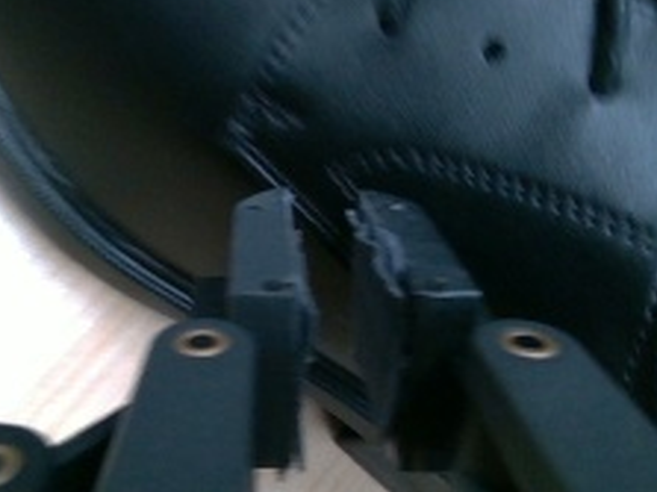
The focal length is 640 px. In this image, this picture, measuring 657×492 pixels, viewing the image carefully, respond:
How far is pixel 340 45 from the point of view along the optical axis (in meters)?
0.104

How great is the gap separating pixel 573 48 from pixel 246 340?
7.0 cm

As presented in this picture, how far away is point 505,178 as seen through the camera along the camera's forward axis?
0.099 m

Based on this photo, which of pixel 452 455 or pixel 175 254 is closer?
pixel 452 455

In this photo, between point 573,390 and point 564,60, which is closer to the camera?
point 573,390

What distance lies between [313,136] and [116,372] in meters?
0.077

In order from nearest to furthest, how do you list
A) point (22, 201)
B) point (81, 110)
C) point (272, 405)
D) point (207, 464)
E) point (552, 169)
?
point (207, 464) < point (272, 405) < point (552, 169) < point (81, 110) < point (22, 201)

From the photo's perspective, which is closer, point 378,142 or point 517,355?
point 517,355

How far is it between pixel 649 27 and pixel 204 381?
87 mm

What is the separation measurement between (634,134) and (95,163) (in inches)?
3.89

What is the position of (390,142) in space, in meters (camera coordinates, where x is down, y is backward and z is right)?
(-0.016, -0.102, 0.009)

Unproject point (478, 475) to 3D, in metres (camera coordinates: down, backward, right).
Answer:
(0.026, -0.076, 0.017)

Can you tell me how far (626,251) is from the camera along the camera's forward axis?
97 mm

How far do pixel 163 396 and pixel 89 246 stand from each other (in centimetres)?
8.9

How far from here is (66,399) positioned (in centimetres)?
13.6

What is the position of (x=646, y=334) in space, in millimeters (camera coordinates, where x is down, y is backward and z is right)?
(13, -99, 46)

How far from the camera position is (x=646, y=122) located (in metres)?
0.100

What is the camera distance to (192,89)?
0.109 meters

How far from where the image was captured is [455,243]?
0.102 m

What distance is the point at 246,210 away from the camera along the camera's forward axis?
0.317ft

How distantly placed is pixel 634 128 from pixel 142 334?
10.9 centimetres

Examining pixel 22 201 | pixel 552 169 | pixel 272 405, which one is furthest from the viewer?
pixel 22 201

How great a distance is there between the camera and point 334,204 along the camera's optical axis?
0.106m
